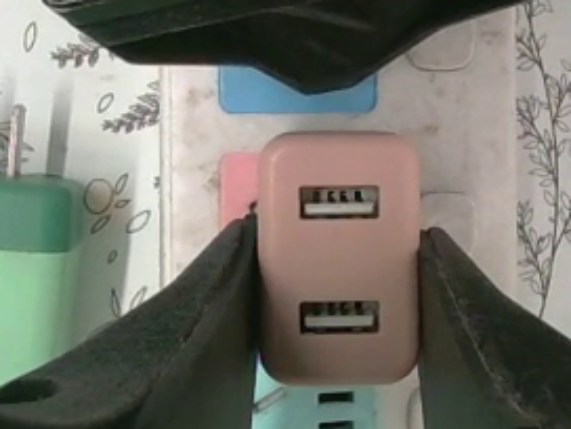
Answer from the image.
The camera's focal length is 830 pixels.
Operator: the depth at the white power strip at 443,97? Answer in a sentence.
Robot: The camera is separated from the white power strip at 443,97 by 18.1 centimetres.
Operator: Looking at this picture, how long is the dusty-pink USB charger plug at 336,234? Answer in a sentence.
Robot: The overall length of the dusty-pink USB charger plug at 336,234 works out to 3.9 centimetres.
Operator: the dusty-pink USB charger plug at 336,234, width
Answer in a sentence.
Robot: The span of the dusty-pink USB charger plug at 336,234 from edge to edge is 2.5 centimetres.
